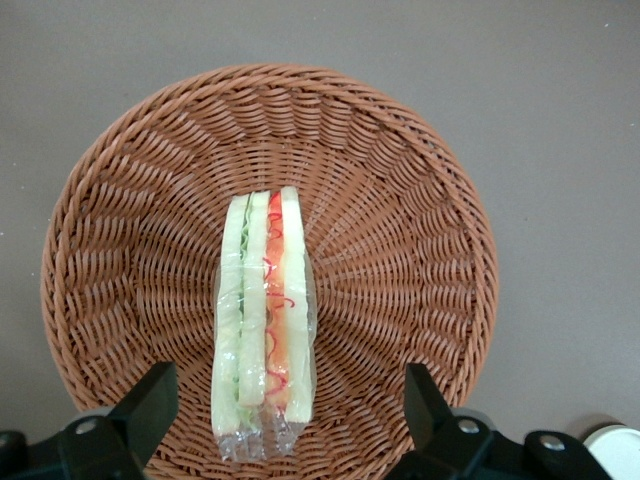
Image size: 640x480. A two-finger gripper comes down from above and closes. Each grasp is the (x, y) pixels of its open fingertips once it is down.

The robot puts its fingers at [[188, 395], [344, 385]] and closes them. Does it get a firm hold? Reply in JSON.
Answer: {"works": true}

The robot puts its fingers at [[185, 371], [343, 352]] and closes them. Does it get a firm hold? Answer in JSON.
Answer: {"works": true}

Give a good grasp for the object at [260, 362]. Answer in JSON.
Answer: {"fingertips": [[193, 379], [334, 335]]}

